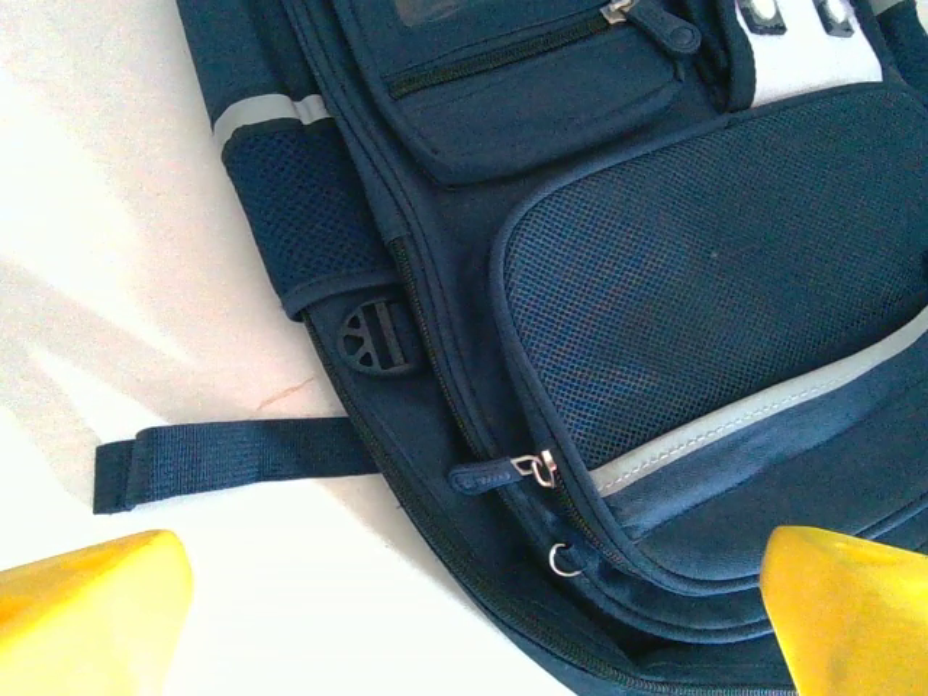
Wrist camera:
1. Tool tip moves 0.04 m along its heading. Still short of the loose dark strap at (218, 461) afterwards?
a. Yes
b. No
a
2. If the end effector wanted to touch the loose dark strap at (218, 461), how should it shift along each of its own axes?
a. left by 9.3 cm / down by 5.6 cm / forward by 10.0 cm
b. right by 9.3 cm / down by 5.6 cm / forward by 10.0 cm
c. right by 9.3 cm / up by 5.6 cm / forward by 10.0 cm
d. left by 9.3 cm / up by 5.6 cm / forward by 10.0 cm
a
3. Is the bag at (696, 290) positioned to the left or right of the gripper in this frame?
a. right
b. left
a
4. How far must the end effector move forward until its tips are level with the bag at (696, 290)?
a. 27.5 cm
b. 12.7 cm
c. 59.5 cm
b
